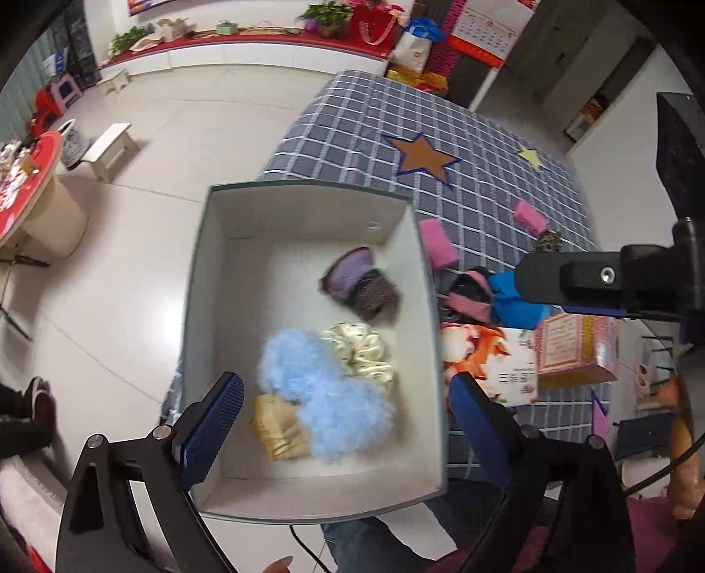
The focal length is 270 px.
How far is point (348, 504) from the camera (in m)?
0.179
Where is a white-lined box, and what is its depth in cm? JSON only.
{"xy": [309, 192], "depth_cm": 24.8}
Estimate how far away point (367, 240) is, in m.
0.332
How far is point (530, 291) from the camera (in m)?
0.083
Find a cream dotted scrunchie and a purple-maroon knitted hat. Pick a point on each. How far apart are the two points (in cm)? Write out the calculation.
Cream dotted scrunchie: pixel (366, 351), depth: about 27.6 cm
Purple-maroon knitted hat: pixel (361, 287), depth: about 27.1 cm
Offset in the image plane: about 6.6 cm
Depth offset = 27.6 - 27.1 = 0.5 cm
Straight-line distance = sqrt(offset in the image plane^2 + depth offset^2) = sqrt(6.6^2 + 0.5^2) = 6.6 cm
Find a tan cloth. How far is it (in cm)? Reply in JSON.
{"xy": [278, 430], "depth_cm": 21.9}
